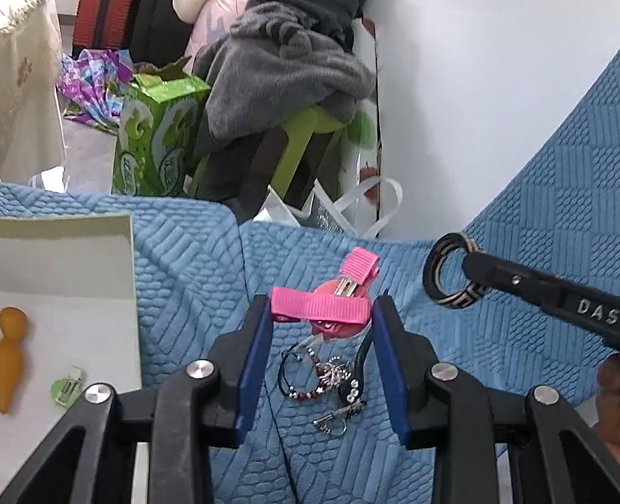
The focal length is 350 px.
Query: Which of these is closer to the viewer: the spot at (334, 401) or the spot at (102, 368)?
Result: spot at (102, 368)
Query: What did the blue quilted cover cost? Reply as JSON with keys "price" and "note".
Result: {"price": null, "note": "can't tell from the photo"}
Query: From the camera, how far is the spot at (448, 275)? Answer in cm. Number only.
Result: 44.5
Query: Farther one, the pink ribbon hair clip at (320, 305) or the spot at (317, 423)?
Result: spot at (317, 423)
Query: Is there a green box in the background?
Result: Yes, there is.
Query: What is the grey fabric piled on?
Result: A green stool or chair.
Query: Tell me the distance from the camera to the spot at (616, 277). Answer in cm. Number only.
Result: 32.1
